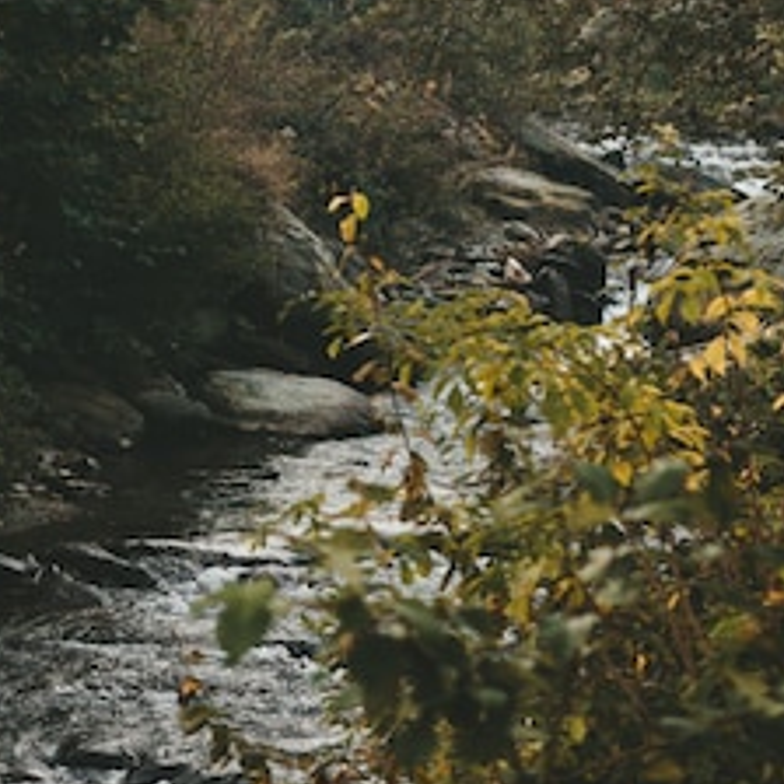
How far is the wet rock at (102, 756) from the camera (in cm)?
1046.9
